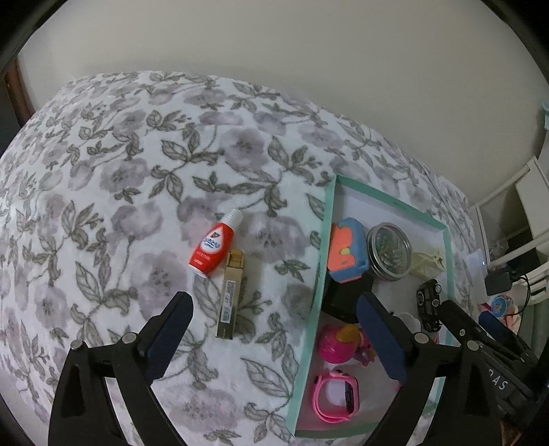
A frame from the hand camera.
1. In which direction, left or right, would the black car need to slide to be horizontally centred in this wrist-camera image?
left
2. Please say whether the red bottle is narrow enough for gripper fingers that open to 0.043 m.
yes
3. Direction in the image for moving the black car to the pink watch? Answer up or down.
down
4. Where is the red bottle relative to the black car in the image, left or right?
left
5. If the robot picked up the red bottle, would it need to carry it left or right to reach the pink watch?
right
6. If the robot picked up the pink watch, which way would it have to carry it in the image to reach the red bottle, down or up?
up
